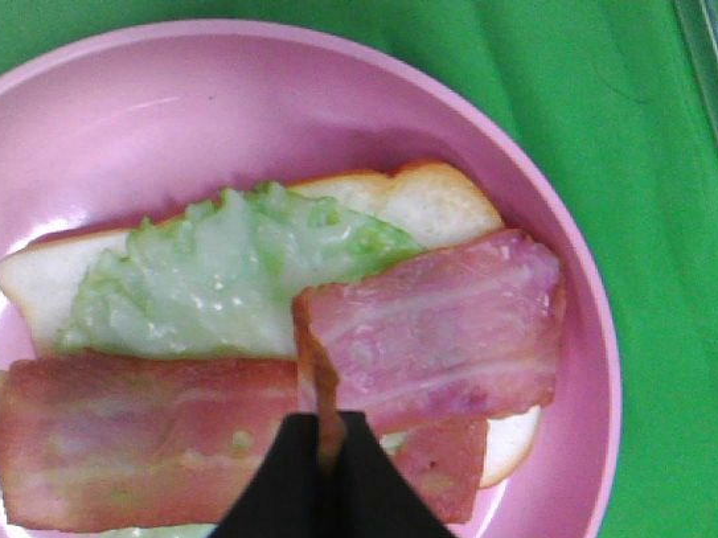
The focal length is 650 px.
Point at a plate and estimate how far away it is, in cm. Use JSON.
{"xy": [127, 124], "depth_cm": 17.8}
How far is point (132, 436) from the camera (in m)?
0.165
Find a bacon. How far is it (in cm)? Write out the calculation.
Position in the image: (109, 442)
Endpoints: (143, 360), (143, 526)
Size in the image = 526 − 360 = 166 px
Actual size ≈ 4.2 cm
Depth = focal length × actual size / size in the image = 650 × 4.2 / 166 = 16.4 cm
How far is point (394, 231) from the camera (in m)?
0.174
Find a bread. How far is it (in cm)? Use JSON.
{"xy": [426, 198], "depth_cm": 17.6}
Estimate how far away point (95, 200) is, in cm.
18.3
